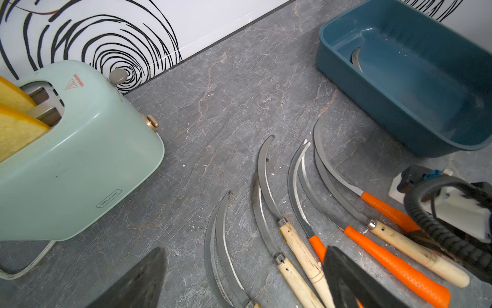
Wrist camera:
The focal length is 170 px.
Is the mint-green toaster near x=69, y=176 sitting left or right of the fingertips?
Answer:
left
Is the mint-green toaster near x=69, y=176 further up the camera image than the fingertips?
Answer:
yes
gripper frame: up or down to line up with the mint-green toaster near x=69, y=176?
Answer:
down
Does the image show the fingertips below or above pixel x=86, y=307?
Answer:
above
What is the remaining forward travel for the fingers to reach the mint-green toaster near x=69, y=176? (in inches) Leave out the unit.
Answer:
4.5
